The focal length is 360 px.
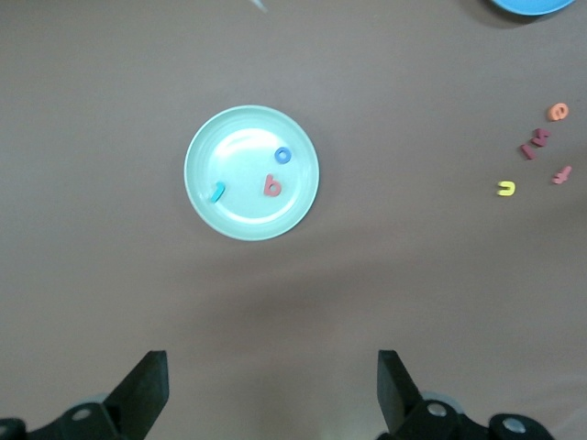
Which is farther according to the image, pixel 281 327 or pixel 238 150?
pixel 281 327

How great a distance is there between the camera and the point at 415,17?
0.522 meters

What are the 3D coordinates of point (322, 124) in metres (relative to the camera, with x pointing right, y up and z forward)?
(0.040, 0.152, 0.542)

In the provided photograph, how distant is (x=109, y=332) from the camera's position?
58.0cm

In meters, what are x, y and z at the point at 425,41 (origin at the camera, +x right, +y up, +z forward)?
(0.193, 0.274, 0.529)

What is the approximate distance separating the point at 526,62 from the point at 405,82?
0.625 feet

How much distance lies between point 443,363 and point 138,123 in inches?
25.21

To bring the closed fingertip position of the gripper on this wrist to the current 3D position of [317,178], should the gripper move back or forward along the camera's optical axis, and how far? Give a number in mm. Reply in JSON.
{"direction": "forward", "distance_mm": 364}

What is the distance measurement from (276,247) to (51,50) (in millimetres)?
432

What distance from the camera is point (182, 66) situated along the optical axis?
0.517m

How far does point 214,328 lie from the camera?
0.589 metres

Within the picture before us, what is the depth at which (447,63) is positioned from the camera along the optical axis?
53.6 centimetres

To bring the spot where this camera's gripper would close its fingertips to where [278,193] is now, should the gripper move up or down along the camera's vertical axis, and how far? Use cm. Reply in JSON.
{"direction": "up", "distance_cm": 10.9}

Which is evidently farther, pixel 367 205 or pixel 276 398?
pixel 276 398

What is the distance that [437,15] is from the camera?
20.60 inches

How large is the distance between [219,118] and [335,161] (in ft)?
0.605

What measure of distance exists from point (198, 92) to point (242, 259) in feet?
0.866

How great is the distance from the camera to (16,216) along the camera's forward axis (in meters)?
0.541

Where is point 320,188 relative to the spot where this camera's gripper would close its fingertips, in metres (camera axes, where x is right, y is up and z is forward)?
(0.048, 0.118, 0.394)

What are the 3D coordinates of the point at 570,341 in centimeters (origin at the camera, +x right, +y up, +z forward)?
(49.0, -21.0, 62.9)

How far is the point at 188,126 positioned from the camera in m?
0.532

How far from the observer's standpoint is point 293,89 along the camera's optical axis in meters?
0.531

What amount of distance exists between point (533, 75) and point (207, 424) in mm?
787

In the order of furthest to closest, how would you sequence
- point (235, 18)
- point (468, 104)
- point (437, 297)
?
point (437, 297), point (468, 104), point (235, 18)

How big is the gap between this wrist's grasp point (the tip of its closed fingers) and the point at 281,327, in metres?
0.445

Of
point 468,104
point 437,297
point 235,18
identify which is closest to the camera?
point 235,18
